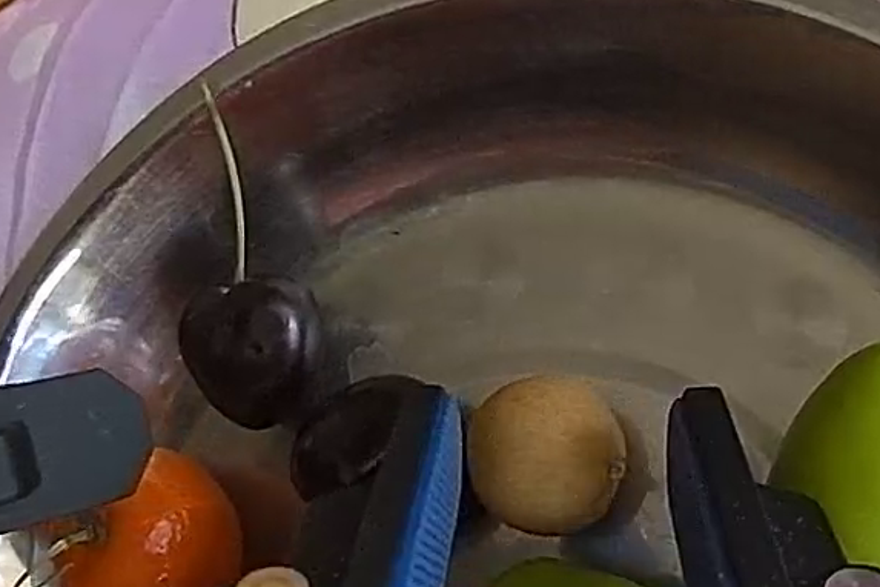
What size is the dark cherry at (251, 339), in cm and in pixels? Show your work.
Actual size ≈ 2.6 cm
Edges: (236, 283), (274, 424)
Size in pixels = √((274 - 236)² + (424 - 283)²) = 146 px
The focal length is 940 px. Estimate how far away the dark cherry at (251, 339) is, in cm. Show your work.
Depth = focal length × actual size / size in pixels = 940 × 2.6 / 146 = 16.7 cm
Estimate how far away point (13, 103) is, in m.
0.222
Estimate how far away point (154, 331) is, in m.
0.174
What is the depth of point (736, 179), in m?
0.160
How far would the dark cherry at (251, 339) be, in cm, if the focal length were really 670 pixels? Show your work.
Depth = focal length × actual size / size in pixels = 670 × 2.6 / 146 = 11.9 cm
